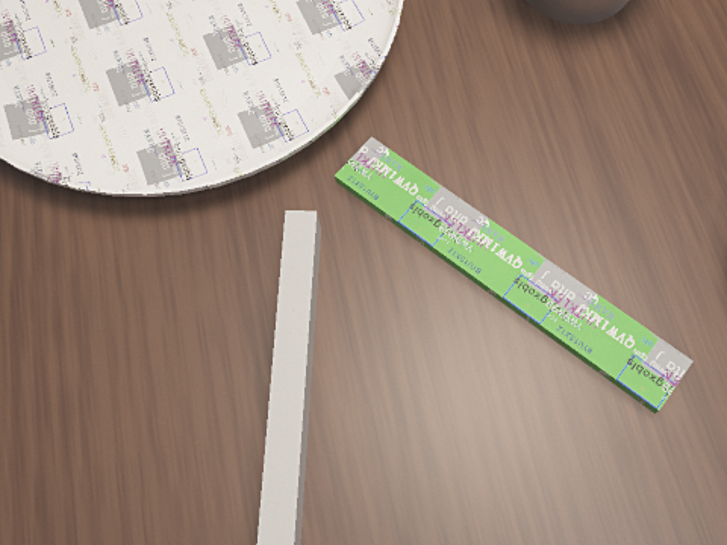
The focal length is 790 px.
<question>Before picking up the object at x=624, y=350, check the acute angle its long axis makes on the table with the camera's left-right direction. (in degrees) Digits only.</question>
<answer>40</answer>
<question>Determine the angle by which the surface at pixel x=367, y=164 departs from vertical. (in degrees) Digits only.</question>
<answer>90</answer>
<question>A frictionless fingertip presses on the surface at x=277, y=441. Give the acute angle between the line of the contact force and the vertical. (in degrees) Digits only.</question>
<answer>0</answer>
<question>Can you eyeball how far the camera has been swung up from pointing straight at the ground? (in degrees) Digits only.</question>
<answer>22</answer>
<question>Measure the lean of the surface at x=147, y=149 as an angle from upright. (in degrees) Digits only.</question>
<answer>90</answer>
